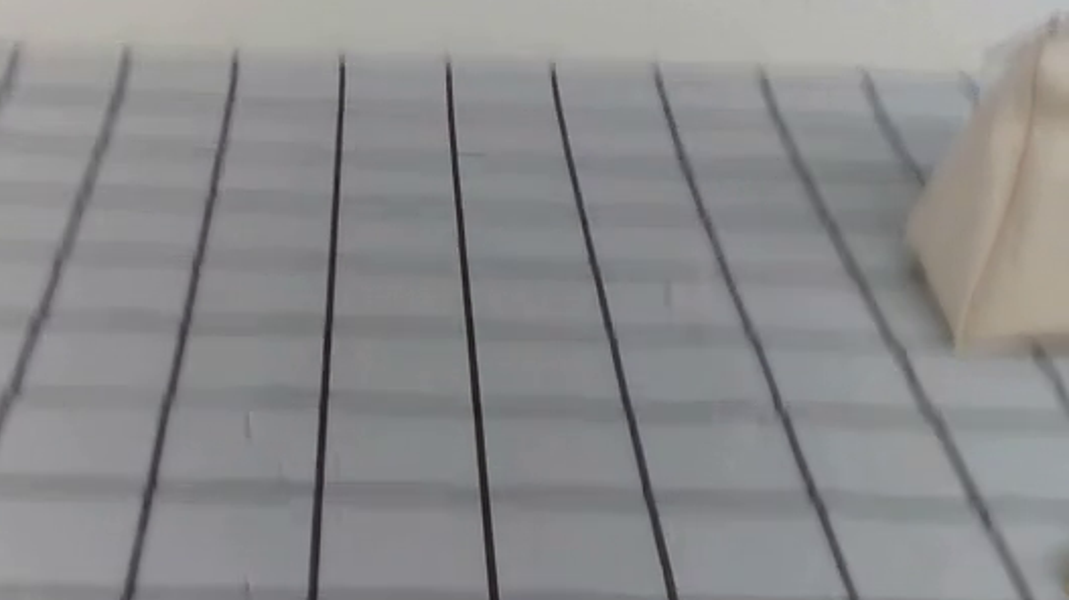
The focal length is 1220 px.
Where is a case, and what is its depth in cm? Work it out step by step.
Location: (1007, 201)
Edges: (986, 84), (986, 353)
Size in pixels = 353 − 84 = 269 px
Actual size ≈ 9.2 cm
Distance from the camera = focal length × actual size ÷ size in pixels = 1220 × 9.2 ÷ 269 = 41.7 cm
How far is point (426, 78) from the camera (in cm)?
58.2
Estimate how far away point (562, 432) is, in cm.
38.7
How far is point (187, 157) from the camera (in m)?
0.515
